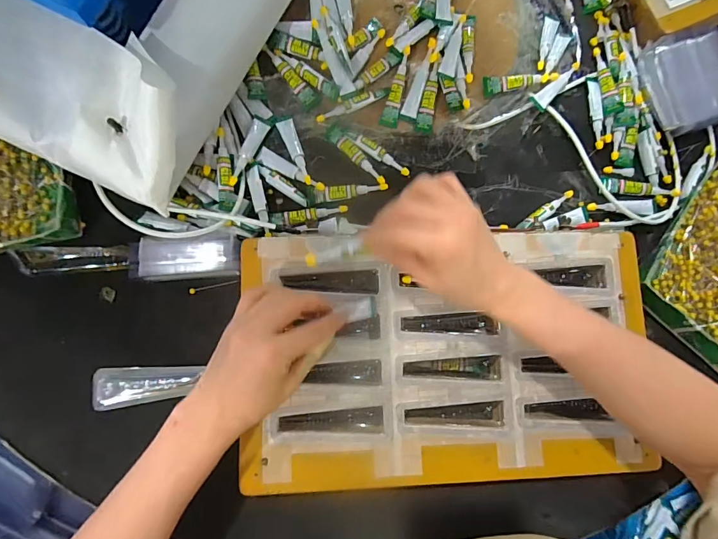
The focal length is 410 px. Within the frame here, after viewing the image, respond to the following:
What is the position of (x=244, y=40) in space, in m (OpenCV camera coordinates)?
(-0.112, -0.224, 0.405)

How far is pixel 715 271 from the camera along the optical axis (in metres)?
0.425

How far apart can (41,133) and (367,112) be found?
299 millimetres

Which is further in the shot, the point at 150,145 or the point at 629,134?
the point at 629,134

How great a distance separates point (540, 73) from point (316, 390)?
41.9 cm

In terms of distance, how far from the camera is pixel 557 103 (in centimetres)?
46.1

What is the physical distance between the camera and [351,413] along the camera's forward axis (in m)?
0.365

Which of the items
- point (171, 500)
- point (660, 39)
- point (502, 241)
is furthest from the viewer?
point (660, 39)

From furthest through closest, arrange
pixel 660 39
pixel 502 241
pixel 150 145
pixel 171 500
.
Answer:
pixel 660 39 → pixel 502 241 → pixel 150 145 → pixel 171 500

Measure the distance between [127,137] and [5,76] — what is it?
11.6cm

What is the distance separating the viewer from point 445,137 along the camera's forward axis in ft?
1.461

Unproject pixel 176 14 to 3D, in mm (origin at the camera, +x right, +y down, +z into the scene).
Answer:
(-157, -220, 359)

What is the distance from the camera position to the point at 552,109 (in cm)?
44.8

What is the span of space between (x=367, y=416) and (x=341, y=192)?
0.729 feet

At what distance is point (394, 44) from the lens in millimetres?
444

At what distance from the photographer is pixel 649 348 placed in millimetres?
301

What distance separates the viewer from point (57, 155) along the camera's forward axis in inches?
14.20

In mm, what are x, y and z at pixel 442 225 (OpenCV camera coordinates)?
(61, -32, 294)

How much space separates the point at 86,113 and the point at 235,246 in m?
0.158

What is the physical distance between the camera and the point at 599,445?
36.7 cm

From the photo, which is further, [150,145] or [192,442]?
[150,145]

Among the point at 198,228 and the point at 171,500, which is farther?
the point at 198,228

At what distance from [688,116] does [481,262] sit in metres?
0.341
